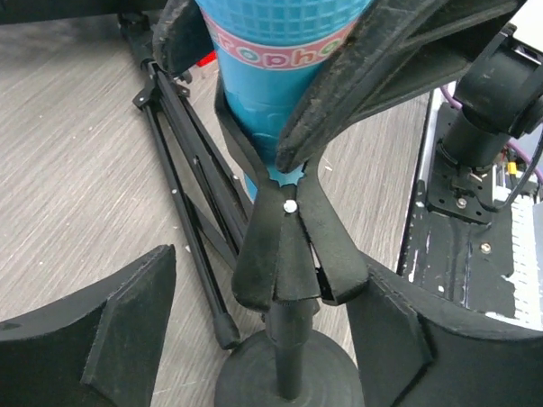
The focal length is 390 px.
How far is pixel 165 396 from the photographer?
0.928ft

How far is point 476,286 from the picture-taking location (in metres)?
0.37

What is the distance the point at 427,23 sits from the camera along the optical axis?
0.321 feet

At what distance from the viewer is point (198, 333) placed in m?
0.32

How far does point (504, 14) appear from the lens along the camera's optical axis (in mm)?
110

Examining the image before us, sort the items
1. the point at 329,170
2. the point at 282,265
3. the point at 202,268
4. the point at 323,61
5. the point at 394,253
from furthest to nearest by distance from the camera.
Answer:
the point at 329,170
the point at 394,253
the point at 202,268
the point at 282,265
the point at 323,61

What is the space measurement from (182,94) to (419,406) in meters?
0.45

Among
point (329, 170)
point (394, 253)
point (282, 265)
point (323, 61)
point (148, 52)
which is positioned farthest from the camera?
point (148, 52)

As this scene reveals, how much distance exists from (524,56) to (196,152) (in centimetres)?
32.1

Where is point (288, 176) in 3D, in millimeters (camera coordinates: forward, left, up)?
(121, -5, 8)

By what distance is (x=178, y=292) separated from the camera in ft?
1.10

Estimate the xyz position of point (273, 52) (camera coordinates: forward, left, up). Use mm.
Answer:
(77, 0, 30)

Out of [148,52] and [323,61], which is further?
[148,52]

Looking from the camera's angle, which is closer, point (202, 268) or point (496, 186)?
point (202, 268)

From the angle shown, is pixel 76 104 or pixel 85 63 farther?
pixel 85 63

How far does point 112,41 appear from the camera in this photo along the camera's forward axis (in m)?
0.56

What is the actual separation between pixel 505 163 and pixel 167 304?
480 mm

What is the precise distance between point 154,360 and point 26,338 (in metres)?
0.07

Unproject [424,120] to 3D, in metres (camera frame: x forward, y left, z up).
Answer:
(0.524, -0.205, 0.111)

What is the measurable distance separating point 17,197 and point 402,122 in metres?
0.46

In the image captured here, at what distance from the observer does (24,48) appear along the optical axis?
532 mm

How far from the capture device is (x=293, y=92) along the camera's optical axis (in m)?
0.09
